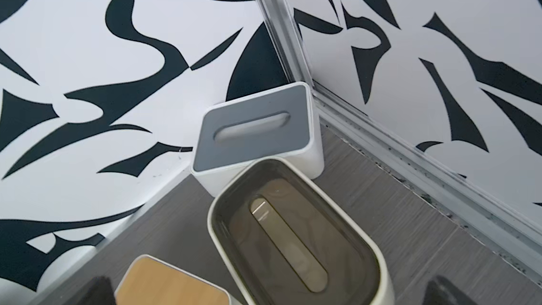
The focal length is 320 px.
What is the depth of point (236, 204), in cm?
36.9
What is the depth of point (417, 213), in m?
0.358
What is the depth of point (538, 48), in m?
0.252
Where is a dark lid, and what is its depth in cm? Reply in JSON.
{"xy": [304, 263], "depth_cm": 29.7}
